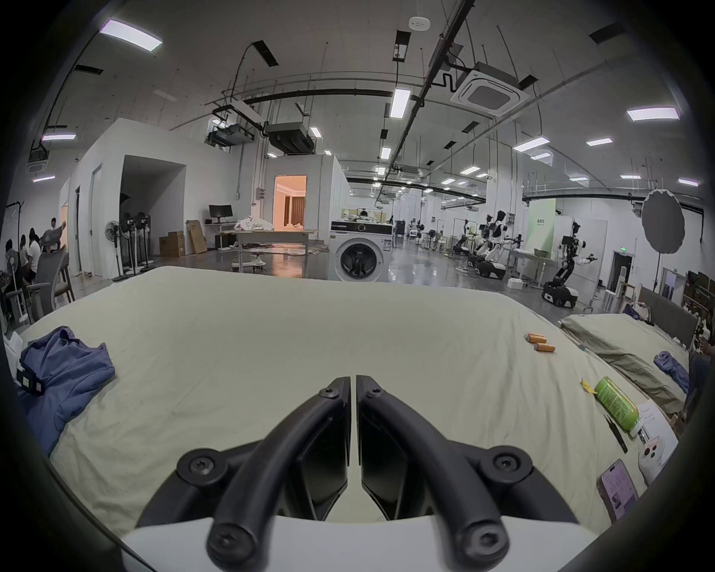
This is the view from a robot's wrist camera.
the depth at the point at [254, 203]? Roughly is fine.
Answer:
593 centimeters
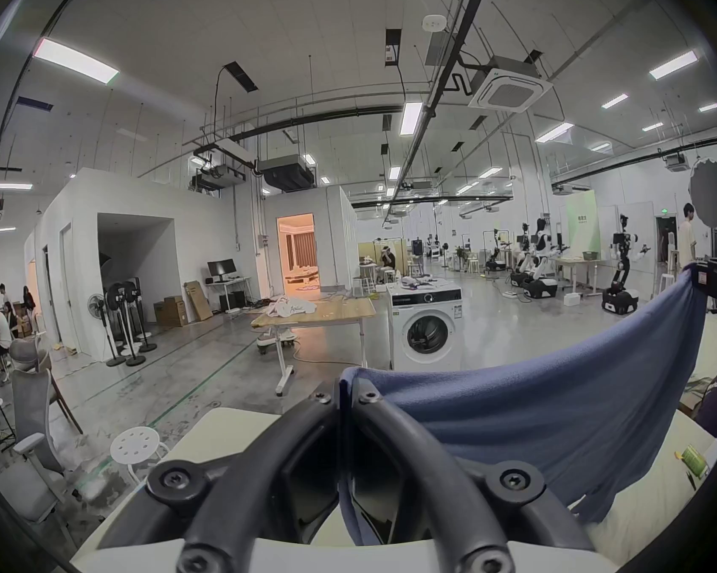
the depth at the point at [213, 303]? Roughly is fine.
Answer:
523 centimeters
